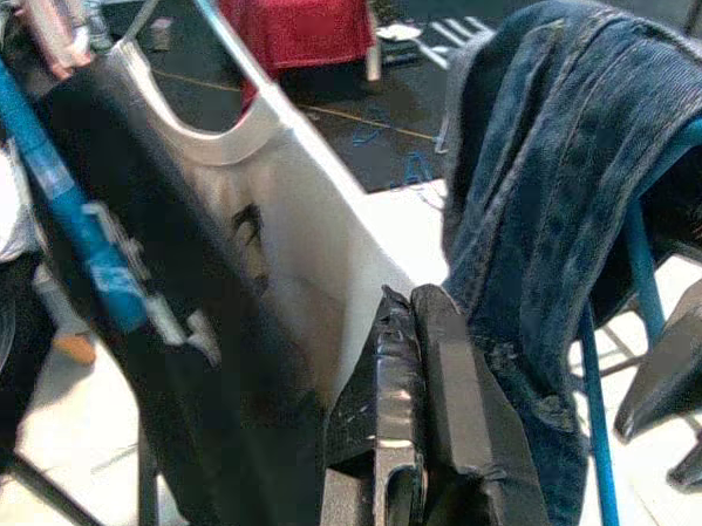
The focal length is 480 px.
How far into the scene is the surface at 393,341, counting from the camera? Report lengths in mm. About 79 mm.
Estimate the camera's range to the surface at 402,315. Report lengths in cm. About 8.8 cm.
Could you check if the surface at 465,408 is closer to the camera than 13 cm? Yes.
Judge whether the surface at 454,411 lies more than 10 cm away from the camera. No.
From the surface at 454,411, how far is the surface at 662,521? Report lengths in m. About 0.955 m.
